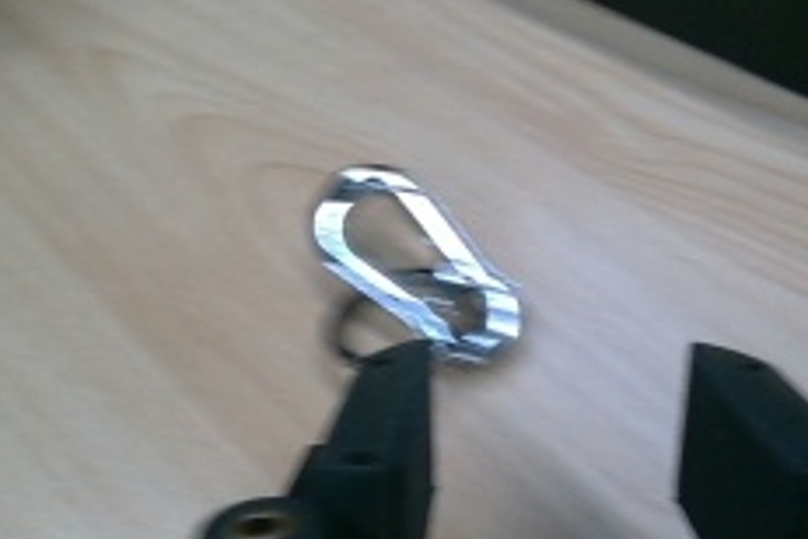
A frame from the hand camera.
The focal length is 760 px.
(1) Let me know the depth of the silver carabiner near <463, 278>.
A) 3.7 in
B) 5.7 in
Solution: B
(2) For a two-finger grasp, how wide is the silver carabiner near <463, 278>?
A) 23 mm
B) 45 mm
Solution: A
